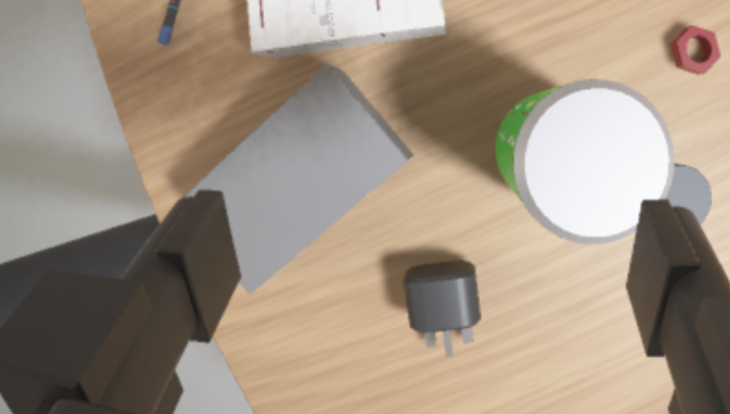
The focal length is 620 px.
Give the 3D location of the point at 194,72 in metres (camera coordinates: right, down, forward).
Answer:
(-0.108, -0.081, 0.369)

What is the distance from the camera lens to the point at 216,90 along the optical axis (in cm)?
36.8

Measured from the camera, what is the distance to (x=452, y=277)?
0.326 m

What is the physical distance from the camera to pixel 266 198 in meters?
0.326

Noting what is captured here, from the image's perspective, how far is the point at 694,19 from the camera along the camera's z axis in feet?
1.044

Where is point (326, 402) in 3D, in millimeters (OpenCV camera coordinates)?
(-27, 126, 387)

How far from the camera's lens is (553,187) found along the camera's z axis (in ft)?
0.747

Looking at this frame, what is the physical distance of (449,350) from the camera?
33.9 centimetres

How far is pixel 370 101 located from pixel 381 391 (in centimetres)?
18.0

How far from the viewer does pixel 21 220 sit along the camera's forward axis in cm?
145.5

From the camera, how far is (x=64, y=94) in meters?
1.385
